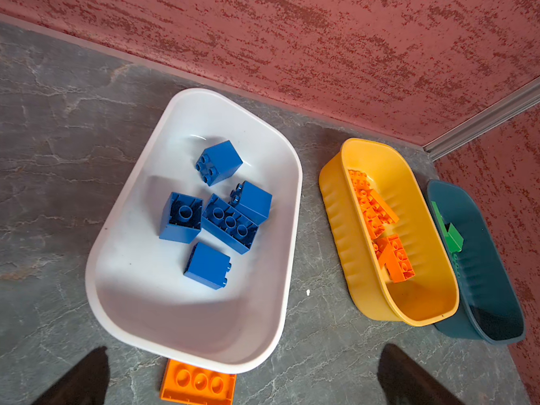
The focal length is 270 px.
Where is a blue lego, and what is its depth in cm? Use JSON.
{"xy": [219, 163], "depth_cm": 31.2}
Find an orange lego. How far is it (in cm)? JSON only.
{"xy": [194, 386], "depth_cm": 23.5}
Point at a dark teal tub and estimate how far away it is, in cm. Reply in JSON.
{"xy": [489, 315], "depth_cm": 47.3}
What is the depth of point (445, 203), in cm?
53.4
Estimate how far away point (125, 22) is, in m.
0.340
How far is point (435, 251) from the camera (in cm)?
40.9
